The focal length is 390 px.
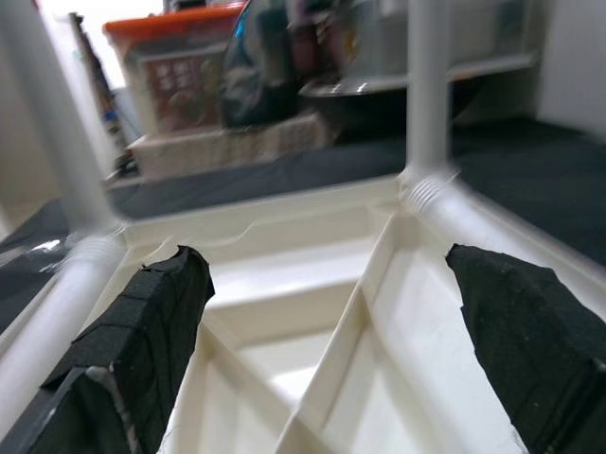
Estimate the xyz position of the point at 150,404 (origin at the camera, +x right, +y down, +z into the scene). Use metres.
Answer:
(-0.029, 0.032, 0.071)

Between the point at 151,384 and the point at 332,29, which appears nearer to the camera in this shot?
the point at 151,384

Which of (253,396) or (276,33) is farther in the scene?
(276,33)

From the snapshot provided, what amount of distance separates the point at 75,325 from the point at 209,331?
0.091 m

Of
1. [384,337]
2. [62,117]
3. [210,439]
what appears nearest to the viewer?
[210,439]

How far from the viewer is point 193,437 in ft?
0.624

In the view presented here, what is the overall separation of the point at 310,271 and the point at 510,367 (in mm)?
235

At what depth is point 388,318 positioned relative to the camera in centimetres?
24.2

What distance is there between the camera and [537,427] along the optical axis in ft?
0.231

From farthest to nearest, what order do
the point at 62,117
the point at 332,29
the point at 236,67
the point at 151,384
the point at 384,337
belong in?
the point at 236,67 → the point at 332,29 → the point at 62,117 → the point at 384,337 → the point at 151,384

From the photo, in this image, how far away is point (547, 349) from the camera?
67 mm

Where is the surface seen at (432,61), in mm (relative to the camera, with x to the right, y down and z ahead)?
(108, -146, 339)

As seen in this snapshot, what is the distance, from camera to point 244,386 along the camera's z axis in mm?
211

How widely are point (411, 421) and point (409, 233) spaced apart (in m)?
0.170

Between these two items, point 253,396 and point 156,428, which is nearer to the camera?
point 156,428

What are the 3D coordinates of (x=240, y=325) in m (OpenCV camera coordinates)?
(-0.041, 0.059, 0.237)

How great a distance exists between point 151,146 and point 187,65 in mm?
211

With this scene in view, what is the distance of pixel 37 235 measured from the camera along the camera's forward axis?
49.3 cm

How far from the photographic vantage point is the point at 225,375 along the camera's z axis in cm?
22.4

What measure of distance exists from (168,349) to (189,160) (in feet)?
3.150

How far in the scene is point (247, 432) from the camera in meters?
0.188

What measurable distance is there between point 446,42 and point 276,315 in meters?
0.271

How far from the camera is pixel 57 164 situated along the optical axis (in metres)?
0.332
